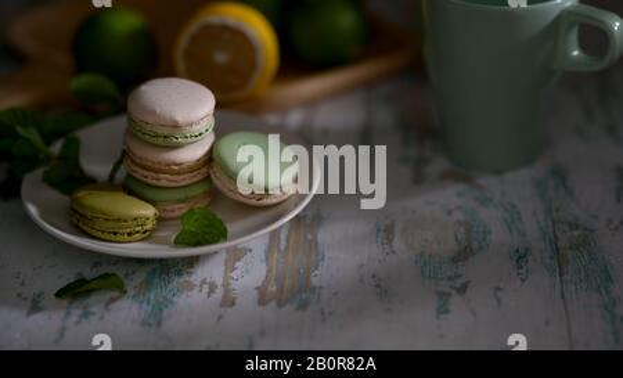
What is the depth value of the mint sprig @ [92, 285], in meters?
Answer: It's roughly 0.67 meters from the lens.
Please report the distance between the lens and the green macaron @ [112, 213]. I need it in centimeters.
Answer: The camera is 68 centimeters from the green macaron @ [112, 213].
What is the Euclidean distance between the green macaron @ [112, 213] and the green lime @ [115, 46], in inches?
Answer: Somewhere around 7 inches.
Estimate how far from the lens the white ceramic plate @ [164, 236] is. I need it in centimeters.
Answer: Approximately 70 centimeters.
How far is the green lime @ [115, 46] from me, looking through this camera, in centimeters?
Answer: 83 centimeters from the camera.
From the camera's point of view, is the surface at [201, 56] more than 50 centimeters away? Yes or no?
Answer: Yes
